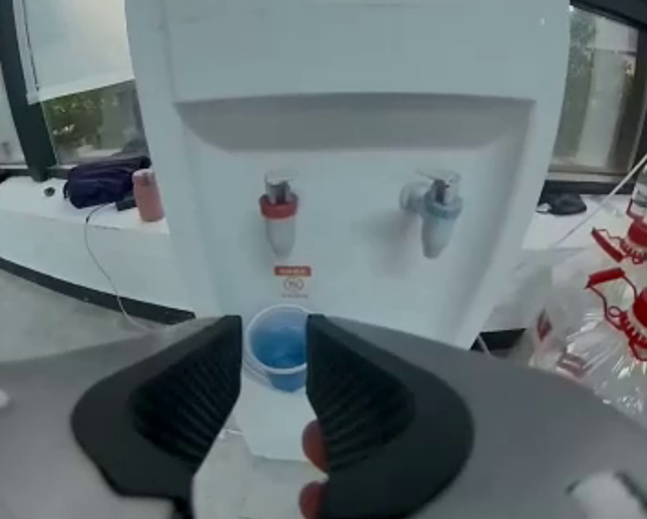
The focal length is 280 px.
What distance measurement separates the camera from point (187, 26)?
0.101 meters

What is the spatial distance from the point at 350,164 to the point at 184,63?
131 mm

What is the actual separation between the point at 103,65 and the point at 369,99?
106.3cm

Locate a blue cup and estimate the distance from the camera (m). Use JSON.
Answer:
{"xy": [277, 354], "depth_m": 0.304}

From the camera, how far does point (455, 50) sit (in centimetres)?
11.9

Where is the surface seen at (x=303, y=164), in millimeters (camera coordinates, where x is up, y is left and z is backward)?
(67, 13, -190)

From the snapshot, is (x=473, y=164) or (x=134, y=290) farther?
(x=134, y=290)

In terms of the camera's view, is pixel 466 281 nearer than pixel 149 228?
Yes

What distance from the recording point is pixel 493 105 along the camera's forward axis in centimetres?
15.3

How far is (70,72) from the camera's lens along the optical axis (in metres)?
0.618

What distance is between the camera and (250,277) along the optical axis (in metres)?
0.257

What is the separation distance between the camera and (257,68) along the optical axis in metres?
0.121

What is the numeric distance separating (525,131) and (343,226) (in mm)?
148

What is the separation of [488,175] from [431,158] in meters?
0.044

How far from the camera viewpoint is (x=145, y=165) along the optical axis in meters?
0.792

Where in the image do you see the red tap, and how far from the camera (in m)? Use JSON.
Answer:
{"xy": [277, 204], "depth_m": 0.166}

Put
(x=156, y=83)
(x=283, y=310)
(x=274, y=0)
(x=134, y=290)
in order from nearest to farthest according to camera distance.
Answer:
(x=274, y=0) → (x=156, y=83) → (x=283, y=310) → (x=134, y=290)

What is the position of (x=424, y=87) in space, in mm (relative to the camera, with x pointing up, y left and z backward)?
(90, -59, -132)

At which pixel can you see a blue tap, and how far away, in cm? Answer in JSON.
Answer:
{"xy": [433, 211], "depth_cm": 17.3}

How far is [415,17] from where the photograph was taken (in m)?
0.107
